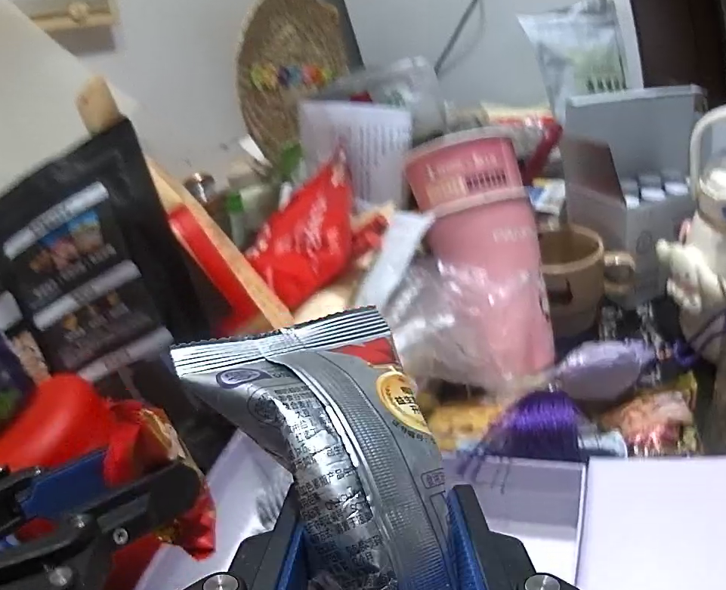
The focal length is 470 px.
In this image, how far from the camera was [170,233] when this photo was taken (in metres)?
0.269

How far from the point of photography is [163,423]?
143 millimetres

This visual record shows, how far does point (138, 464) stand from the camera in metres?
0.139

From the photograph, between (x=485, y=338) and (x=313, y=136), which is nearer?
(x=485, y=338)

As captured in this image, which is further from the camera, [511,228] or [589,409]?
[511,228]

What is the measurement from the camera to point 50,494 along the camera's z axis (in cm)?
13.4

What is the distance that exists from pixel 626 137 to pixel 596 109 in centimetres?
5.2

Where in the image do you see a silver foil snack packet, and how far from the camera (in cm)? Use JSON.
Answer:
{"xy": [362, 501], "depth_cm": 8.8}

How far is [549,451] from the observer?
21.4 centimetres

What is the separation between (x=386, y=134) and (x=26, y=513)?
1.215 ft

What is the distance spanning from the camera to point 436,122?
413mm

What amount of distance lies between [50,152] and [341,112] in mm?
290

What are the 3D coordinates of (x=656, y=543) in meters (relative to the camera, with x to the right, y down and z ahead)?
(0.124, 0.099, 0.146)

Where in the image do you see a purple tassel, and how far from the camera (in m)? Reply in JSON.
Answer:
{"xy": [536, 425], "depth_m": 0.221}

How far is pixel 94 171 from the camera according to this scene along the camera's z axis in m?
0.249

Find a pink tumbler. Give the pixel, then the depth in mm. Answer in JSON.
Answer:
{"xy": [483, 236], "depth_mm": 291}

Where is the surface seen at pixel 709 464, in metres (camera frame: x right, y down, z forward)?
(0.166, 0.074, 0.166)

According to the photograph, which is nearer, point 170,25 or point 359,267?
point 359,267

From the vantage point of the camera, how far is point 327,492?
0.088 metres

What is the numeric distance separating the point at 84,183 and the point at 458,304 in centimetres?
24.2
